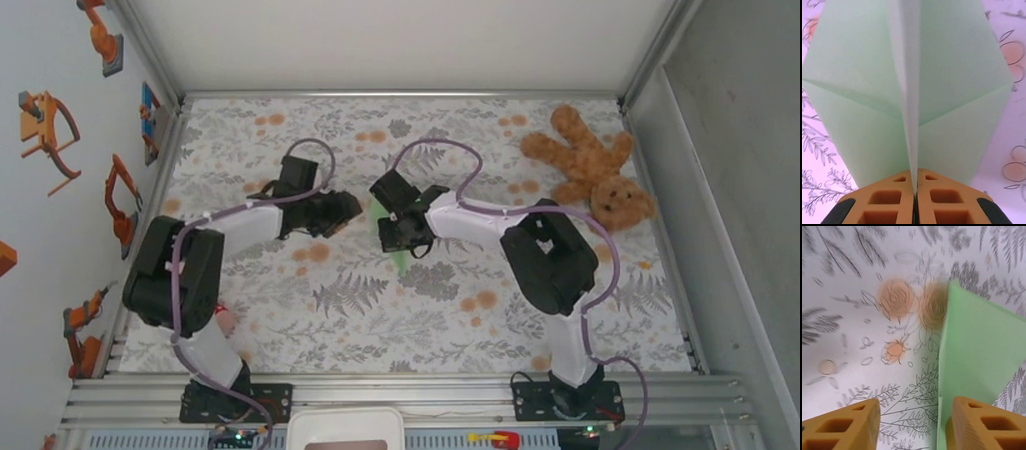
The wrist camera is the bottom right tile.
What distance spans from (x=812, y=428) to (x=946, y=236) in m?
0.16

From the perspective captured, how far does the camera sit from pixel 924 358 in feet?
0.53

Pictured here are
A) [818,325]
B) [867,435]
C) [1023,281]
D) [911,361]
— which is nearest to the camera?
[867,435]

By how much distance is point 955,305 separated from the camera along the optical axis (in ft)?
0.49

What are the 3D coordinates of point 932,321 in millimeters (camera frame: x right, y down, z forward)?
(16, -14, 160)

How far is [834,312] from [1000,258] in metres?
0.20

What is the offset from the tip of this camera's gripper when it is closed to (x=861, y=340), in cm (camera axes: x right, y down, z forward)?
(-3.5, -3.4, 2.7)

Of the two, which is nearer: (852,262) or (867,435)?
(867,435)

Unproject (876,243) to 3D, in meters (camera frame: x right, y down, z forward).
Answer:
(-0.023, -0.060, 0.115)

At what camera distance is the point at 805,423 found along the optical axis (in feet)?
0.22

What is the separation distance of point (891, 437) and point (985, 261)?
19.7 centimetres

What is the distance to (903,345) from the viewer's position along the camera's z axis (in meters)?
0.14

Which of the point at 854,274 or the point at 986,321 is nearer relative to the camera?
the point at 854,274

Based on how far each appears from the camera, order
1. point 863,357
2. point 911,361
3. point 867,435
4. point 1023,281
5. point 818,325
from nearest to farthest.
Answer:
point 867,435 < point 818,325 < point 863,357 < point 911,361 < point 1023,281

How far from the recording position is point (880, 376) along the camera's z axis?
0.442 ft

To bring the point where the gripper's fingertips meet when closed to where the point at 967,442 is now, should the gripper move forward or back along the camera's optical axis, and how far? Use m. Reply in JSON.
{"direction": "back", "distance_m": 0.026}

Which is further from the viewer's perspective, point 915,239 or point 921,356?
point 921,356

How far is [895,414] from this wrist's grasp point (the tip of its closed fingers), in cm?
6.7

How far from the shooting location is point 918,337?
15.3 cm

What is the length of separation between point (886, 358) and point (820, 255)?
3.02 inches

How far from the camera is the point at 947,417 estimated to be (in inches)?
6.90

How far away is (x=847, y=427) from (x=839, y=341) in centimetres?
5.5

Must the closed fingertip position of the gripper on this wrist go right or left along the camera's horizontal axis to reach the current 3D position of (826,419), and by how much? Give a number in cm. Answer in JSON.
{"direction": "left", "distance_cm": 3.4}

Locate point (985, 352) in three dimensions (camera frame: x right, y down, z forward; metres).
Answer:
(0.056, 0.012, 0.143)

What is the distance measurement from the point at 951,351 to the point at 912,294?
0.193 feet

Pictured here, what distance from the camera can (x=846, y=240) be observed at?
10.3cm

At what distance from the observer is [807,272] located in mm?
94
